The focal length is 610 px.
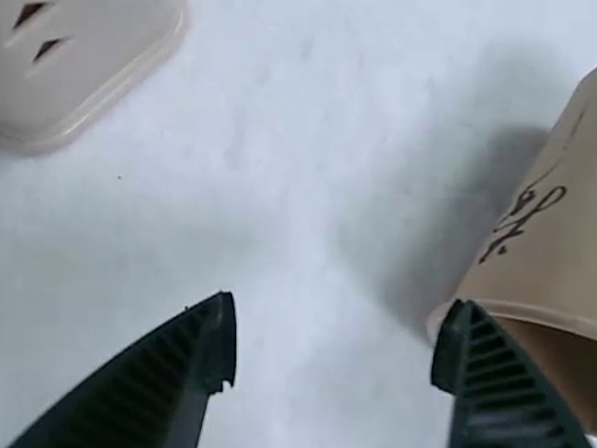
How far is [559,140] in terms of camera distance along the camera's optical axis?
0.159 m

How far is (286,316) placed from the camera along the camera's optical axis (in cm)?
17.5

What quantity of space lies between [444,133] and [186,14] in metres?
0.085

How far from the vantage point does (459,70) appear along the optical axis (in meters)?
0.197

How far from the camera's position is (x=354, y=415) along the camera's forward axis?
17.3cm

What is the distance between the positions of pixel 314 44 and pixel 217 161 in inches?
1.88

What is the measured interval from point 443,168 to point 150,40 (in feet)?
0.307

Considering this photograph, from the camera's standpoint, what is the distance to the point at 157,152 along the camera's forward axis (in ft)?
0.580

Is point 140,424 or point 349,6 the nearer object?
point 140,424

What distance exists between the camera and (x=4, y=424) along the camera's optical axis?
15.8 centimetres

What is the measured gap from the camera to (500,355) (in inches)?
4.26

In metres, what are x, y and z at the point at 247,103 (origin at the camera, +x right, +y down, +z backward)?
(-0.015, -0.036, -0.184)

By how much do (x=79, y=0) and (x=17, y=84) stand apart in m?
0.025

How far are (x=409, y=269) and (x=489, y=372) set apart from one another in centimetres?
8.1

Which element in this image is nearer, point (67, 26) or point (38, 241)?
point (67, 26)

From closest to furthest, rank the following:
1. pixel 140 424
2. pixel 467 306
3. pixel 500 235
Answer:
pixel 140 424, pixel 467 306, pixel 500 235

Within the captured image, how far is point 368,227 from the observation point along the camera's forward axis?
0.183 meters

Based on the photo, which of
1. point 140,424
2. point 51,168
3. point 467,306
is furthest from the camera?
point 51,168

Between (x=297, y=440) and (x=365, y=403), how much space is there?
2.2 cm

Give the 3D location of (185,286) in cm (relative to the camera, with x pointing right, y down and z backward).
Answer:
(-3.2, 1.8, -17.2)

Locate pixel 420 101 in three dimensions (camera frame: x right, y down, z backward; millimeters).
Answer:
(37, -38, -193)

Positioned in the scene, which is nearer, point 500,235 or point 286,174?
point 500,235

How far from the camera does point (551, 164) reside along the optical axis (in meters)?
0.153
